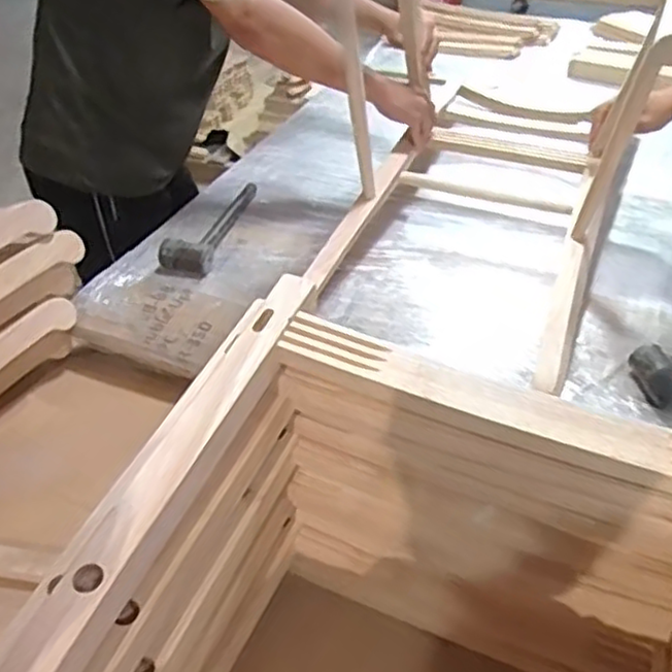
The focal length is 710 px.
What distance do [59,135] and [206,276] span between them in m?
0.41

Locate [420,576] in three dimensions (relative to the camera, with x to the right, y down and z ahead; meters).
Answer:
(0.085, 0.243, 0.719)

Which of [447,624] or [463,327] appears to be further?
[463,327]

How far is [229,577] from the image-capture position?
2.008 ft

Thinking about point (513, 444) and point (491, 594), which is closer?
point (513, 444)

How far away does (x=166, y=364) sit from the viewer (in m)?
1.05

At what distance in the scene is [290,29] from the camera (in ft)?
3.46

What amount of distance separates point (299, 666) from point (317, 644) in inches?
1.04

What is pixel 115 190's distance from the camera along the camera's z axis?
1375 mm

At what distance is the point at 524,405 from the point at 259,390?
0.685 feet

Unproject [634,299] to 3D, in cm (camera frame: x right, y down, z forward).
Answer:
(45.9, -5.6, 109.6)

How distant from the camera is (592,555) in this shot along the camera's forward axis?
60.8 cm

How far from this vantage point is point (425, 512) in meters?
0.67

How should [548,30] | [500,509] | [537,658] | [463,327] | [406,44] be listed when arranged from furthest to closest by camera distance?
[548,30], [406,44], [463,327], [537,658], [500,509]

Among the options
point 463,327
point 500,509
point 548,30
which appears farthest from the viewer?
point 548,30

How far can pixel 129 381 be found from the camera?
1178 millimetres

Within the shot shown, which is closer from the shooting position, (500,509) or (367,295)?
(500,509)

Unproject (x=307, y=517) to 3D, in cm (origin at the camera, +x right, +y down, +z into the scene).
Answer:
(-3.0, 19.6, 76.6)

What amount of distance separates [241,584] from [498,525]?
239 mm

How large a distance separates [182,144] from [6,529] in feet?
2.68

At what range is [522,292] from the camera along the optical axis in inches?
45.48

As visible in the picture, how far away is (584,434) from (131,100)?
3.500 feet

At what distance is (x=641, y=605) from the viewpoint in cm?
61.5
